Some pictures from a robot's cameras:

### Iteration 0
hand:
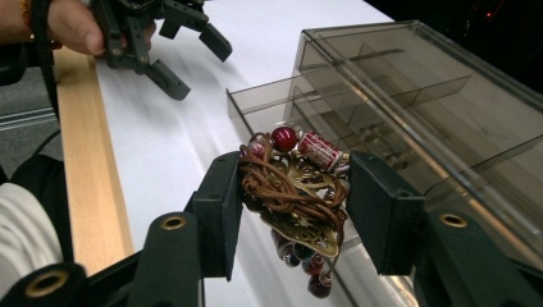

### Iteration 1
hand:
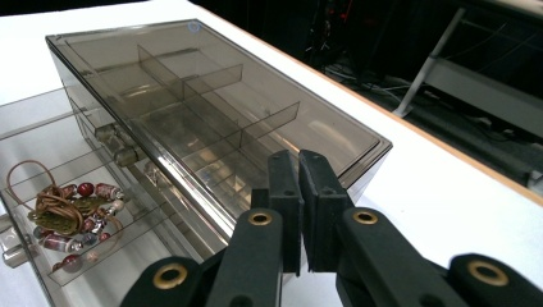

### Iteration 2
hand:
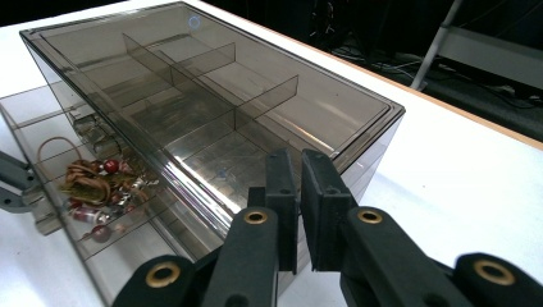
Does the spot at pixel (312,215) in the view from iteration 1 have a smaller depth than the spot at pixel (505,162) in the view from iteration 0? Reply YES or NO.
YES

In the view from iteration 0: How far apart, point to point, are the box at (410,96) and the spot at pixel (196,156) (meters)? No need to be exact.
0.19 m

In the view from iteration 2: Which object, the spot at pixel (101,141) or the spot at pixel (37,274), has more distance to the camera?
the spot at pixel (37,274)

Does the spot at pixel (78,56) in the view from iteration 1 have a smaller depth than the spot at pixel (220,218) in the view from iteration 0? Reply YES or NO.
NO

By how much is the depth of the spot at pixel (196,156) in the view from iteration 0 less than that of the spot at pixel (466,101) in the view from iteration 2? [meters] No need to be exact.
1.42 m

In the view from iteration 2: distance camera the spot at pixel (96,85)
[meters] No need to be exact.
0.16 m

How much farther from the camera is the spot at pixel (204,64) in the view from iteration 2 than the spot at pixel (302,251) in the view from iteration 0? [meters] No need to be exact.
0.14 m

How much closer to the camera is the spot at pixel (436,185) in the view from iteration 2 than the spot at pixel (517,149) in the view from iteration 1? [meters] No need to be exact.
1.49 m

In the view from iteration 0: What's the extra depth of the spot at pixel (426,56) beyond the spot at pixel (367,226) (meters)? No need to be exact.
0.19 m

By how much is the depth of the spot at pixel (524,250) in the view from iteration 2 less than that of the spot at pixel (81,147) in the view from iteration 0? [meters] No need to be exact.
0.06 m

